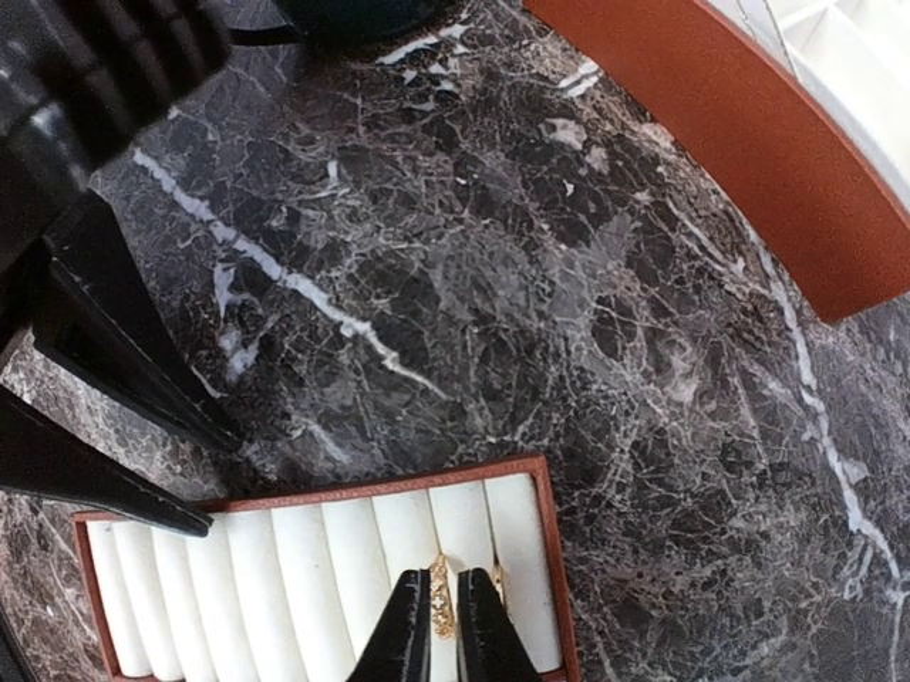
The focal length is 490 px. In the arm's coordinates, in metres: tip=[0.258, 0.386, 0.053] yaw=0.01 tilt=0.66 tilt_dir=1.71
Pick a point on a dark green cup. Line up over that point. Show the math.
Dark green cup: pixel (333, 22)
Going straight down, the gripper lands at: (451, 567)
Gap right in the image ≈ -0.043 m
Gap up in the image ≈ 0.181 m
Image right, in the arm's axes = (cos(yaw), sin(yaw)) = (cos(0.01), sin(0.01)) = (1.000, 0.010)
Image up, in the arm's axes = (-sin(yaw), cos(yaw)) = (-0.010, 1.000)
Move = gap right · image right + gap up · image up = -0.043 · (1.000, 0.010) + 0.181 · (-0.010, 1.000) = (-0.045, 0.181) m
New position = tip + move = (0.258, 0.386) + (-0.045, 0.181) = (0.213, 0.567) m
Distance to move = √((-0.045)² + 0.181²) = 0.187 m
Lined up before moving (within 0.02 m)? 0.187 ≥ 0.02, so no
